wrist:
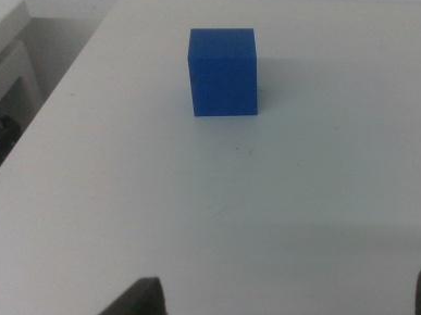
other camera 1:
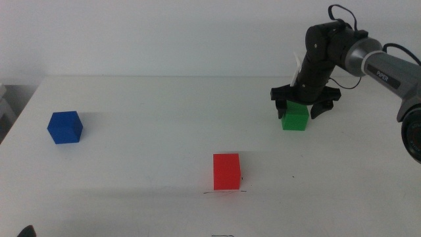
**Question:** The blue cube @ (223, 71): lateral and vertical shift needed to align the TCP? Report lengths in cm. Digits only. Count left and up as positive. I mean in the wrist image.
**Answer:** [+4.5, +1.1]

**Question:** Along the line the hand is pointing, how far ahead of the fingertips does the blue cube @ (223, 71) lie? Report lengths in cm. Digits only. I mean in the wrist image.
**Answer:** 27.5

